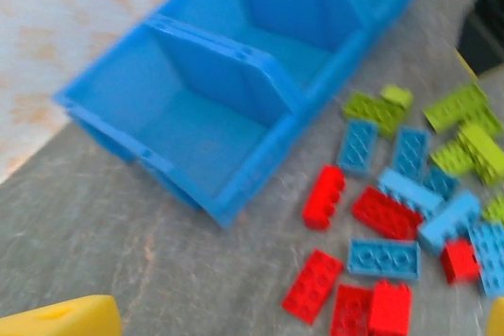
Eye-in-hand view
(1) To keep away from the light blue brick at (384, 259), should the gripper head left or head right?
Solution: left
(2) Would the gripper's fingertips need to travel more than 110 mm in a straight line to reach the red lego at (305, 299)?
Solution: Yes
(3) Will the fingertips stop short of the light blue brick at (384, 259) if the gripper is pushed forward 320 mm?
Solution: No
